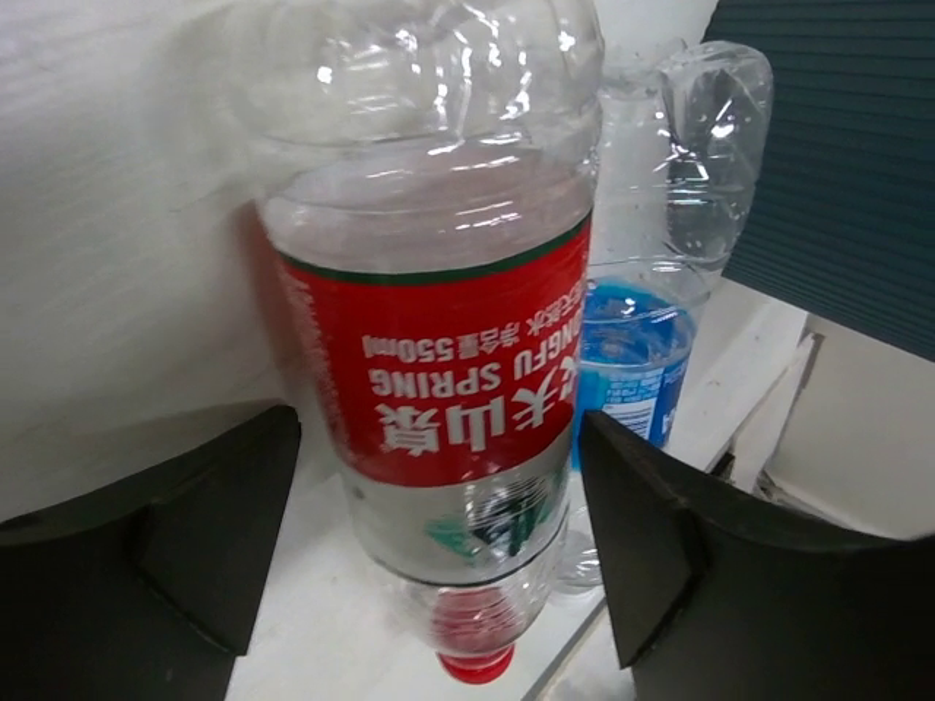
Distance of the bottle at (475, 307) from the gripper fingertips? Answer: 63 millimetres.
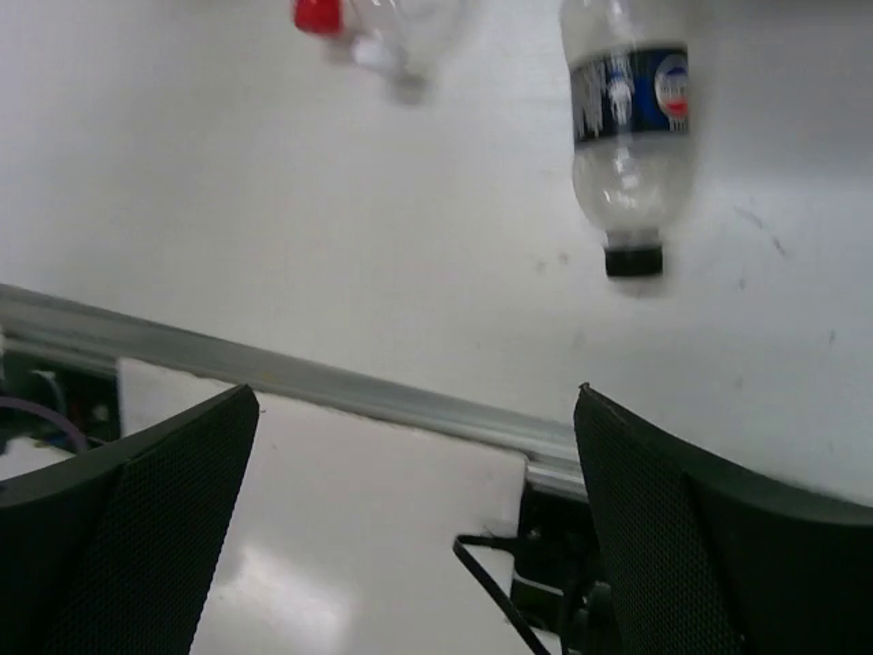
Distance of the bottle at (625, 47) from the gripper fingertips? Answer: 209 millimetres.
